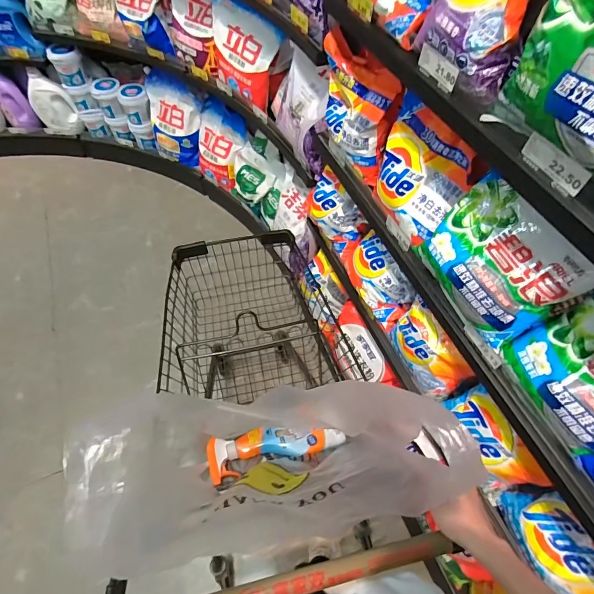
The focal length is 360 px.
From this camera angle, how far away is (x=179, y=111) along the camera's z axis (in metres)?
1.803

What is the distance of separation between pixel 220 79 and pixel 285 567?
1745 mm

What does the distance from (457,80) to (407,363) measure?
0.632 metres

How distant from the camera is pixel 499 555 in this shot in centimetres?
41.8

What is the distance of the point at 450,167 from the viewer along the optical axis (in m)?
0.681

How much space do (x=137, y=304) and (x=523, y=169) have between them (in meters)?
1.608

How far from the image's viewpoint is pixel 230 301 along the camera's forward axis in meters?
1.161

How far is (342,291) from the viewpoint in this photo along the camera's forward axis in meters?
1.251

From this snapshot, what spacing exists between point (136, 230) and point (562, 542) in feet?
6.454

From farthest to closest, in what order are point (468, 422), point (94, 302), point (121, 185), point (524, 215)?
point (121, 185), point (94, 302), point (468, 422), point (524, 215)

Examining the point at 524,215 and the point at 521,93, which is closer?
the point at 521,93

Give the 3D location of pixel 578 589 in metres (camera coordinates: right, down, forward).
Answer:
(0.507, 0.527, 0.655)

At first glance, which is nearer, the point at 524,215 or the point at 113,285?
the point at 524,215

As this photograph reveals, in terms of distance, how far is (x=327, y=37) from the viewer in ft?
2.718

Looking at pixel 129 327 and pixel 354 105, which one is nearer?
pixel 354 105

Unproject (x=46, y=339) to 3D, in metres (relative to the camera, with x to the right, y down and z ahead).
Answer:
(-1.128, 0.193, 1.638)

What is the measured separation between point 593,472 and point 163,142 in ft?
6.866

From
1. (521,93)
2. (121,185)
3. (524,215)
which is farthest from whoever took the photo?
(121,185)

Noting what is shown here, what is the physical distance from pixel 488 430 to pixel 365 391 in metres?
0.376

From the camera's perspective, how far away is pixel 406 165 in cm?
73.6

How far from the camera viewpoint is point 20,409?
1452mm

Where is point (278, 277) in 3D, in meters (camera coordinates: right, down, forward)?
(-0.061, -0.063, 1.182)

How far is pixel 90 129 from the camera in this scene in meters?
2.095
